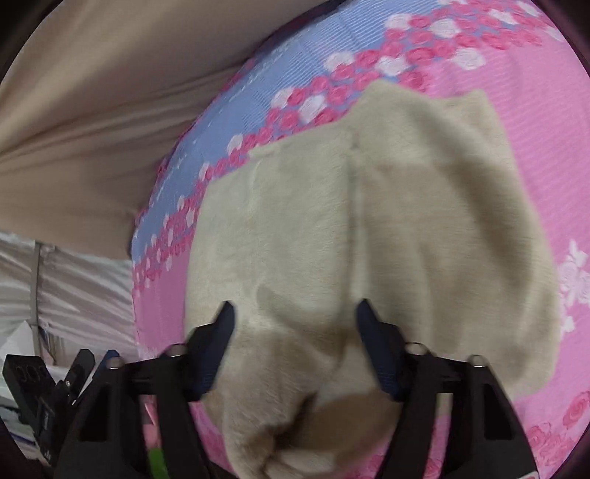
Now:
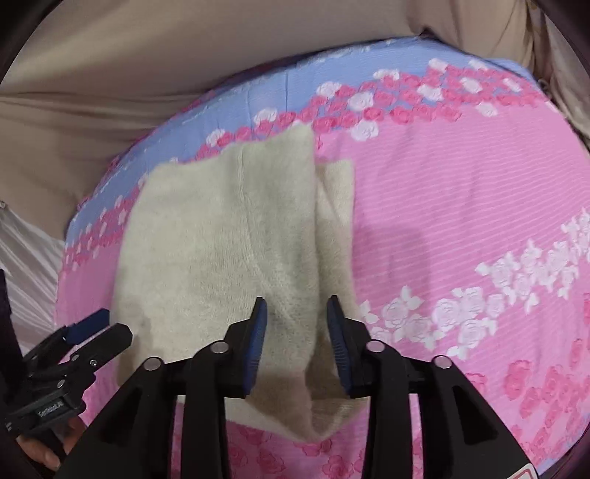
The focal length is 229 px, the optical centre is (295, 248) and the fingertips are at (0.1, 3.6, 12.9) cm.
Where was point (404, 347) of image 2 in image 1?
[574, 312]
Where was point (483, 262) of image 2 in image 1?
out of view
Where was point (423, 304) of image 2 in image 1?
[587, 260]
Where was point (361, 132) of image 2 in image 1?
[467, 61]
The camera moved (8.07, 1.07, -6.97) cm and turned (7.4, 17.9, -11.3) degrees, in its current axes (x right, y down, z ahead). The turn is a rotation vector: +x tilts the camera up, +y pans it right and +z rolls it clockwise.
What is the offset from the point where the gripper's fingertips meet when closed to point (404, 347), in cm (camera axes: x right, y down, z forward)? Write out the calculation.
In image 1: (574, 312)
Lens distortion: too large to triangulate
Depth by eye ≈ 19.0 cm
Right of the camera ≈ 10.6 cm
Down from the camera ≈ 9.7 cm
From the fingertips = (right, down, depth) - fingertips = (10.6, 9.7, 19.0) - (0.1, 3.6, 12.9) = (10.5, 6.1, 6.1) cm
Between the fingers? no
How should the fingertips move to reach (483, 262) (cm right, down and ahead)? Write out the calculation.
In image 1: out of view, so can't triangulate
Depth by eye ≈ 17.7 cm
Right of the camera ≈ 19.5 cm
Down from the camera ≈ 1.5 cm
From the fingertips = (right, down, depth) - fingertips = (19.5, 1.5, 17.7) - (0.1, 3.6, 12.9) = (19.4, -2.1, 4.8) cm
Between the fingers? no
